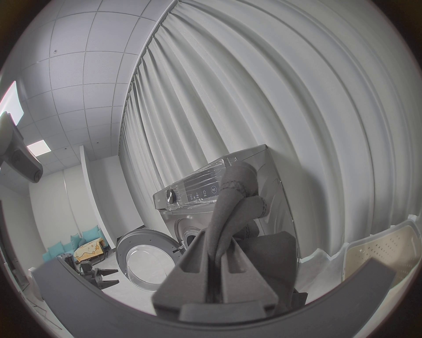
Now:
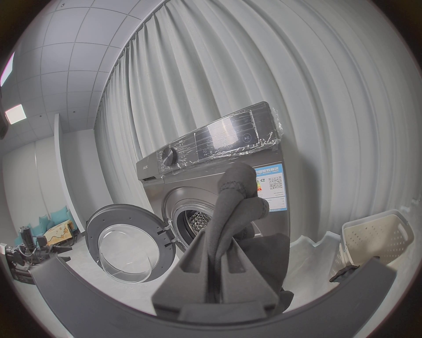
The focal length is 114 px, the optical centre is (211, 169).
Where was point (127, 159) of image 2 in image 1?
[150, 183]
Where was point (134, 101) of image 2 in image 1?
[148, 133]
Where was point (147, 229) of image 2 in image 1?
[165, 249]
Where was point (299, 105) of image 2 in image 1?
[292, 119]
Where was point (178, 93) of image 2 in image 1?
[182, 125]
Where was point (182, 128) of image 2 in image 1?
[191, 156]
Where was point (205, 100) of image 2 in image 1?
[206, 129]
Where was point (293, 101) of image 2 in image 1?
[286, 116]
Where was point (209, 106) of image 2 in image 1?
[210, 134]
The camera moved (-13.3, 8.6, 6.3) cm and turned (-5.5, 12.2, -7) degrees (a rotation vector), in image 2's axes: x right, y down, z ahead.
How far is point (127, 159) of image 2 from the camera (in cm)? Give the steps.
Same point in image 1: (150, 183)
Lens distortion: too large to triangulate
Depth by eye ≈ 142.7 cm
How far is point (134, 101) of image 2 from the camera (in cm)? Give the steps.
Same point in image 1: (148, 133)
Lens distortion: too large to triangulate
Depth by eye ≈ 102.6 cm
